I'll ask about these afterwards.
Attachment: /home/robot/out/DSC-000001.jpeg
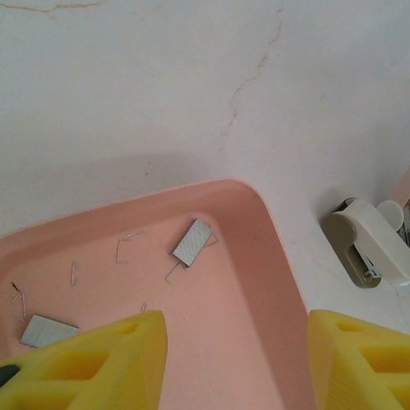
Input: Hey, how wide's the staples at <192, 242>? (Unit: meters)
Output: 0.012 meters
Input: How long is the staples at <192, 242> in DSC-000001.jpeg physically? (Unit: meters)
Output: 0.026 meters
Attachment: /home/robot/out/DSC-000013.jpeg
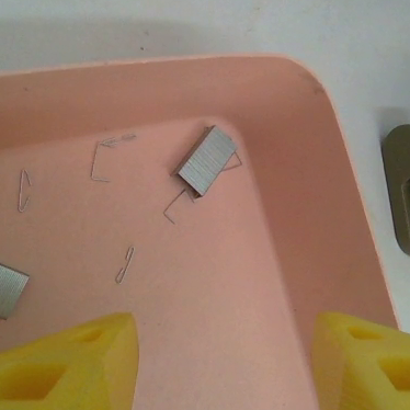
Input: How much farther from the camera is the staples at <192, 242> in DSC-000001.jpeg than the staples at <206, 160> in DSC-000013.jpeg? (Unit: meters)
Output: 0.035 meters
